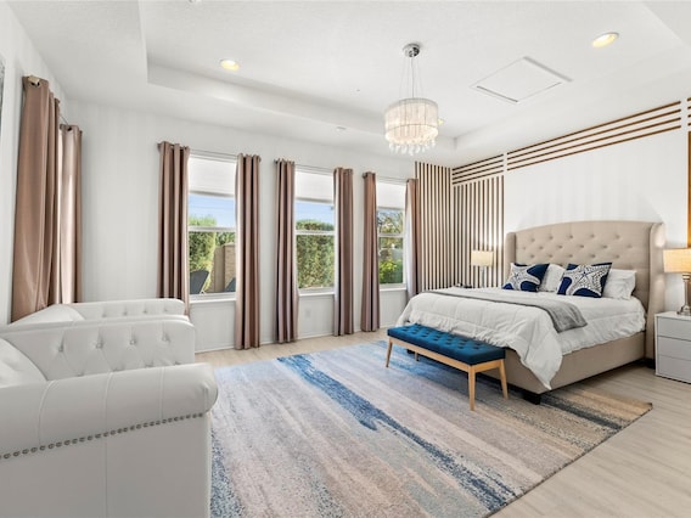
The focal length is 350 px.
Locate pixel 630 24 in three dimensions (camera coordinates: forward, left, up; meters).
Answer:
(2.75, -2.24, 1.84)

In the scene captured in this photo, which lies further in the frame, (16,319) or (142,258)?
(142,258)

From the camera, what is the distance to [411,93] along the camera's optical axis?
12.9 ft

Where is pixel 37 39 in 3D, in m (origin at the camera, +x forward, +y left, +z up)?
(2.55, 2.20, 1.57)

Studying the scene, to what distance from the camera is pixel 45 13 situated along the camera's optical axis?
230 centimetres

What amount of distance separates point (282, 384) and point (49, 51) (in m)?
3.25

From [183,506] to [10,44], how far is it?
9.21 ft

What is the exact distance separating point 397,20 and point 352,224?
9.38 feet

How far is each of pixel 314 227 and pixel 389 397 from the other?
9.50 ft

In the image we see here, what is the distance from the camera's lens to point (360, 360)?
12.8ft

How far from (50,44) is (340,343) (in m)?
4.00

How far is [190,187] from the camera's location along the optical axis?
434 centimetres

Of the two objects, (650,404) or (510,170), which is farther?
(510,170)

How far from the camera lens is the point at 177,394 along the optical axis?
3.81ft

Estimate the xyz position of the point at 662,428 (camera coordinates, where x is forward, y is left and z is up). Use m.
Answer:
(2.35, -2.13, -1.14)

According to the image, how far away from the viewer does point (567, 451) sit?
208 centimetres

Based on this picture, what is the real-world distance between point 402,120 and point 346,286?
107 inches

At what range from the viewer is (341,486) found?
1808 millimetres

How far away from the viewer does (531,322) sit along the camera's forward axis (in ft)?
9.17

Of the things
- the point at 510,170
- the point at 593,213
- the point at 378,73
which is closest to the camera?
the point at 378,73

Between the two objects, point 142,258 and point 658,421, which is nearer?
point 658,421

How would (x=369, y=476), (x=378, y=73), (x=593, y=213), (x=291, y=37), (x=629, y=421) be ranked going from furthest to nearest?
(x=593, y=213), (x=378, y=73), (x=291, y=37), (x=629, y=421), (x=369, y=476)

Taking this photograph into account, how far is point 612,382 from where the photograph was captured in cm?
324
